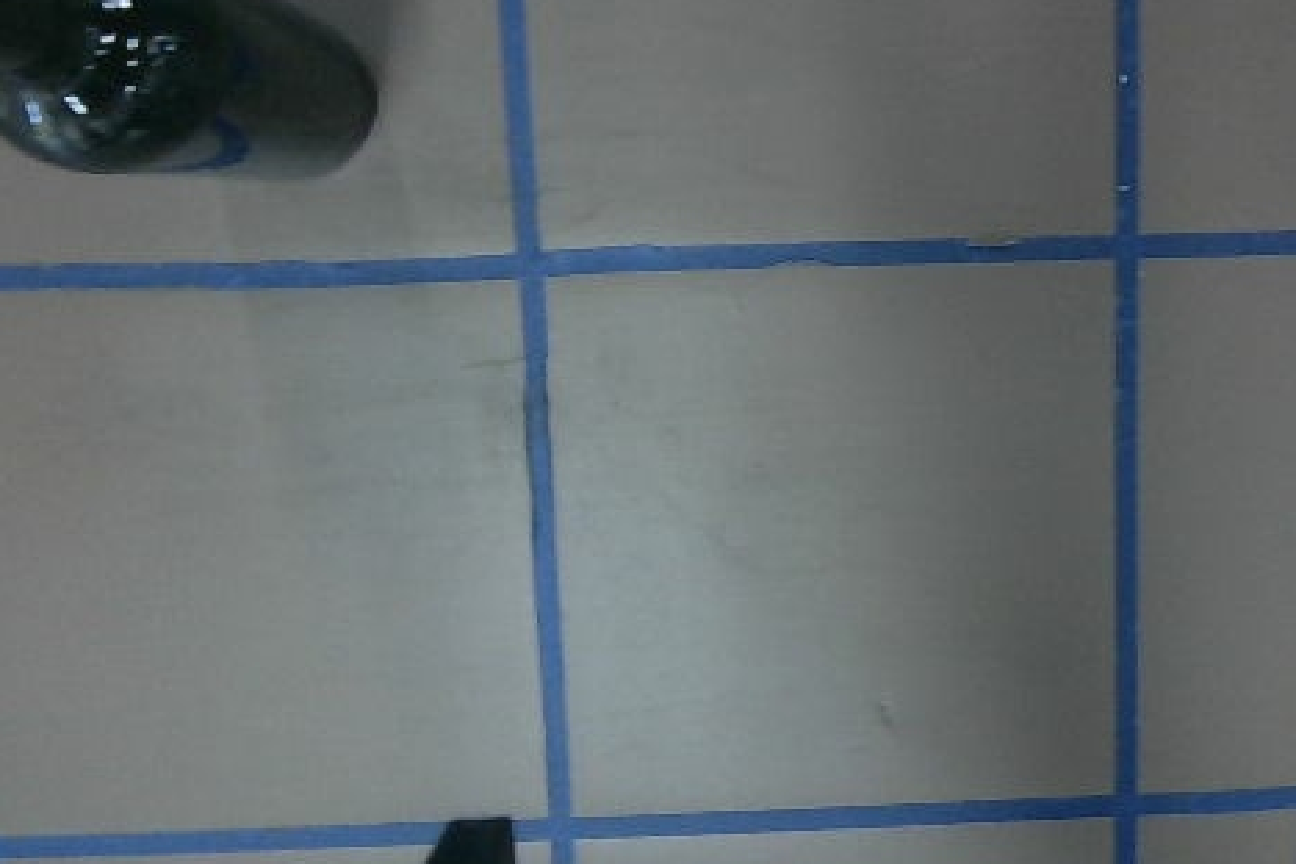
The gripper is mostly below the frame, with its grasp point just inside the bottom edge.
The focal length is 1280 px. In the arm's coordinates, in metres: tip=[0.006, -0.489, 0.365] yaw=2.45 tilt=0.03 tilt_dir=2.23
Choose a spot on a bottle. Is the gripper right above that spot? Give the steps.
Bottle: at (101, 45)
Spot straight below the gripper: (803, 424)
Offset right in the image ≈ -0.186 m
Offset up in the image ≈ 0.127 m
Image right, in the arm's axes = (cos(yaw), sin(yaw)) = (cos(2.45), sin(2.45)) = (-0.770, 0.638)
Image up, in the arm's axes = (-sin(yaw), cos(yaw)) = (-0.638, -0.770)
Move = offset right × image right + offset up × image up = -0.186 × (-0.770, 0.638) + 0.127 × (-0.638, -0.770) = (0.062, -0.216) m
Goal = tip + move = (0.006, -0.489) + (0.062, -0.216) = (0.068, -0.705) m
Length of the move = √(0.062² + (-0.216)²) = 0.225 m
Lined up (within 0.02 m)? 0.225 ≥ 0.02, so no
